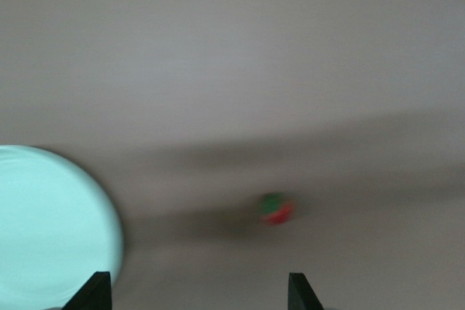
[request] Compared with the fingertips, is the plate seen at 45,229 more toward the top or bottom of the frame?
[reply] top
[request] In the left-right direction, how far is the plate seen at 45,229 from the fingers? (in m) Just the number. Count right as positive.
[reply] -0.175
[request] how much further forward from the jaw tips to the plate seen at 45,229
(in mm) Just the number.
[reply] 152
